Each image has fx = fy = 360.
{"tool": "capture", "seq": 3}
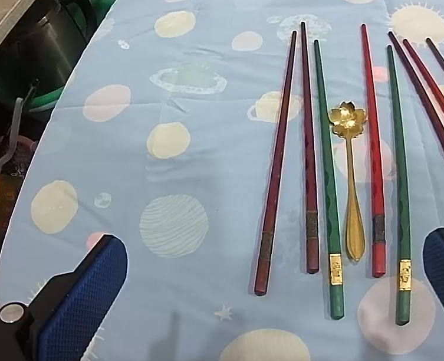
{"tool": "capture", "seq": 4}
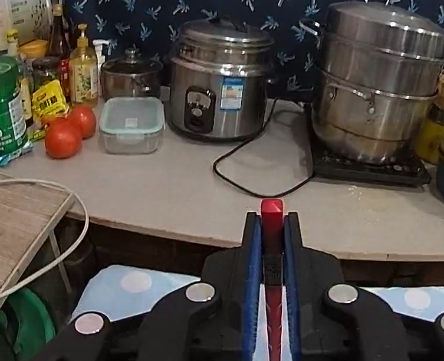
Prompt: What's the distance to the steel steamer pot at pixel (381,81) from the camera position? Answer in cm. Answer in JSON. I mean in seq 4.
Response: {"estimate_cm": 63.7}

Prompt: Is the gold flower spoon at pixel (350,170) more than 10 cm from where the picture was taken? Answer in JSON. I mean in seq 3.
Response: {"estimate": true}

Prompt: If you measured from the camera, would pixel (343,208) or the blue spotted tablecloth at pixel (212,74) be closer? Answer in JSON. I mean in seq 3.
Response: {"estimate": "pixel (343,208)"}

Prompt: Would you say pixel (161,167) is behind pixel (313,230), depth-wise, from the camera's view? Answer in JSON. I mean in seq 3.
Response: {"estimate": true}

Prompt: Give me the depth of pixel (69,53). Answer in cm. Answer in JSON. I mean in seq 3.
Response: {"estimate_cm": 63.6}

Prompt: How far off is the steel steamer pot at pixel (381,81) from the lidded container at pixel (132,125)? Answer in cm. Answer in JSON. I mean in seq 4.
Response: {"estimate_cm": 52.8}

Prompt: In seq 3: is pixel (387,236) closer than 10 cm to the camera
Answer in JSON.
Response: {"estimate": false}

